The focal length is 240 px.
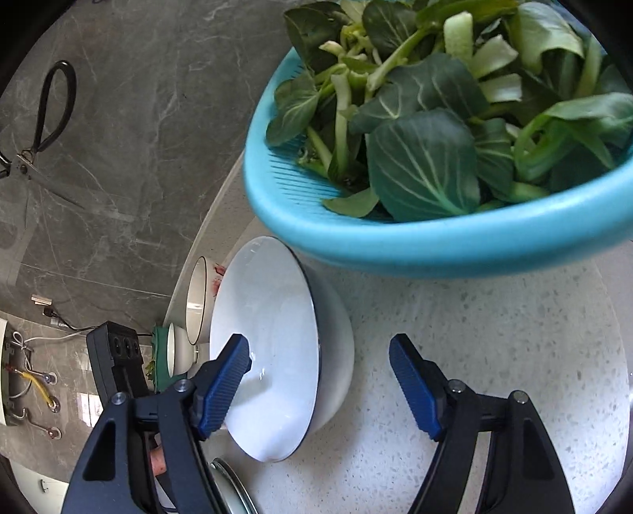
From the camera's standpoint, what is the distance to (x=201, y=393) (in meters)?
0.070

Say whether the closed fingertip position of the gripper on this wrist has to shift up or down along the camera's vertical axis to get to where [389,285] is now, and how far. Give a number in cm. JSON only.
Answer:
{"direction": "up", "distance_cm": 3.0}

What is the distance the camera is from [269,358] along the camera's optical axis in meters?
0.177

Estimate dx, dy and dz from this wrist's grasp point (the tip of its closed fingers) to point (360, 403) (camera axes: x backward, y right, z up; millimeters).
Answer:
(-20, 29, -51)

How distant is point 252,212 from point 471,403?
35.0 cm

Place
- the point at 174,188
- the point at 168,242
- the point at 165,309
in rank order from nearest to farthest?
the point at 174,188 < the point at 168,242 < the point at 165,309

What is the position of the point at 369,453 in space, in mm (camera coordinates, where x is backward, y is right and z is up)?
(-131, 36, -122)

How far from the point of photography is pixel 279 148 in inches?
6.04

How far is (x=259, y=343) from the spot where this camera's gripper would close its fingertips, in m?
0.079

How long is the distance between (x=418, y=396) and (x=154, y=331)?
695 millimetres

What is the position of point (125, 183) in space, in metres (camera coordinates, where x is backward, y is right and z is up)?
(-0.245, -0.271, 0.130)

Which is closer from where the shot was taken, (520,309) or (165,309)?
(520,309)

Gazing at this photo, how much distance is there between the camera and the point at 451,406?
0.062 m

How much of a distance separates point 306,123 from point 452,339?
0.157 m

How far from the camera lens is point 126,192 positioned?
0.842 feet

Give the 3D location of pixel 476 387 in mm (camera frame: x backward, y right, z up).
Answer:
(-96, 82, -57)

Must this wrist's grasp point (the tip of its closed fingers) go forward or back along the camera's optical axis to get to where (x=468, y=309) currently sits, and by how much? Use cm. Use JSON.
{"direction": "back", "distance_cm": 1.9}

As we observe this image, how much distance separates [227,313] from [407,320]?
0.160 m

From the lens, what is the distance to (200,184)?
0.294 metres

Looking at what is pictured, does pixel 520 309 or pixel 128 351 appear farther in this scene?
pixel 128 351

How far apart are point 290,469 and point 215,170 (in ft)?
1.204

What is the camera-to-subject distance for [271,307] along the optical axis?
184mm

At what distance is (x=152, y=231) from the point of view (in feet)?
1.092

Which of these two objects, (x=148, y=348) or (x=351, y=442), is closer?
(x=351, y=442)

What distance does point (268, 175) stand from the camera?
0.133m

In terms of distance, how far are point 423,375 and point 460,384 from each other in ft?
0.049

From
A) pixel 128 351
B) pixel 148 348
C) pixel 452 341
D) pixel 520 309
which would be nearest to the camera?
pixel 520 309
